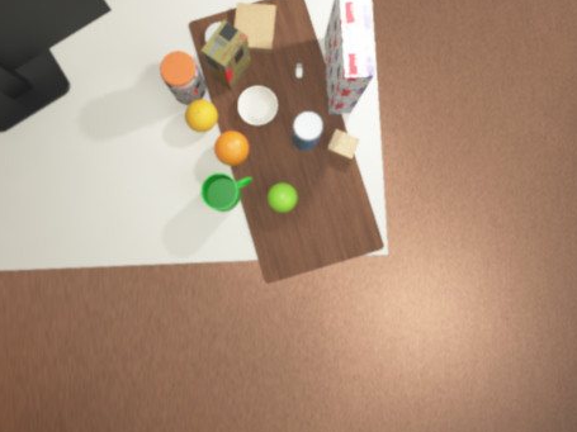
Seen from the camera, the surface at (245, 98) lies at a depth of 1.159m.
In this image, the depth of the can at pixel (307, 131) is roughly 1.055m.
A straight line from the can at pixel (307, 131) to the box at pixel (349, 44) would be 0.211m long.
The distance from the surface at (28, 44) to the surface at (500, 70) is 1.854m.
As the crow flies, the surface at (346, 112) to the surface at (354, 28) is 0.277m.
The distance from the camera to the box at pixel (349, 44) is 0.911m.
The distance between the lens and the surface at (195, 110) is 1.101m.
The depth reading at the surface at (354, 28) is 0.912m.
